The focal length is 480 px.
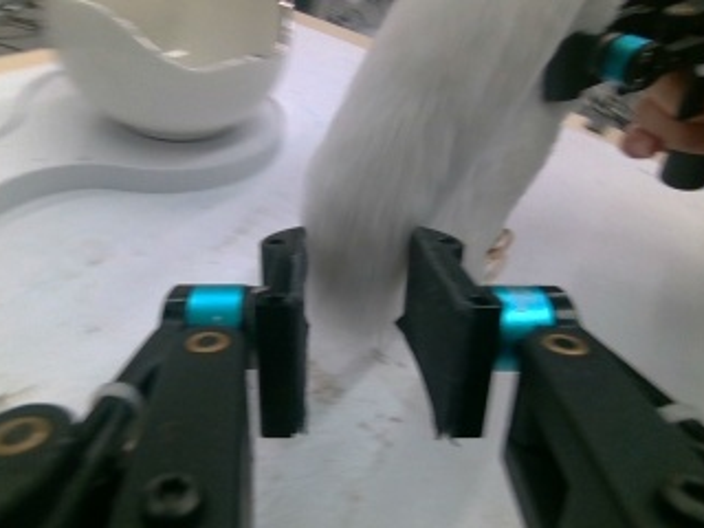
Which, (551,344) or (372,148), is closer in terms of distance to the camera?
(551,344)

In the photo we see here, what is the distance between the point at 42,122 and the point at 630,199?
0.43 m

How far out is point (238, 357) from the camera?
2.72 inches

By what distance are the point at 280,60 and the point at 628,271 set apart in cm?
25.1

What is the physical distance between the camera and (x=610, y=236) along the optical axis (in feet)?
1.13

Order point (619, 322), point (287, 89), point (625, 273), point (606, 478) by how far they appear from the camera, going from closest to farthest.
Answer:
point (606, 478) → point (619, 322) → point (625, 273) → point (287, 89)

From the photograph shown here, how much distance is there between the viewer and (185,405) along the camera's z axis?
0.06 meters

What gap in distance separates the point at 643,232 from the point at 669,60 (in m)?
0.23

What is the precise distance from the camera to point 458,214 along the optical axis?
16.5 cm

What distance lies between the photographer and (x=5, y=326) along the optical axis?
0.589ft

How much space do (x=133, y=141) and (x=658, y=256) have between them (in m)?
0.35

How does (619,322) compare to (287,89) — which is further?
(287,89)

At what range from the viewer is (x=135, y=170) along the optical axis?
0.26 meters

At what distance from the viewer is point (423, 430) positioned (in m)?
0.19

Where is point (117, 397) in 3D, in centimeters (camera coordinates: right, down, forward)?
(-3.3, 1.9, 6.5)

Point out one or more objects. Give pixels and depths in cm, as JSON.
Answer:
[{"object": "fur", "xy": [443, 133], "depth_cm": 13.3}]

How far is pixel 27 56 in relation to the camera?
35.7 centimetres

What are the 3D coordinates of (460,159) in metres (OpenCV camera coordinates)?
(0.029, -0.028, 0.130)
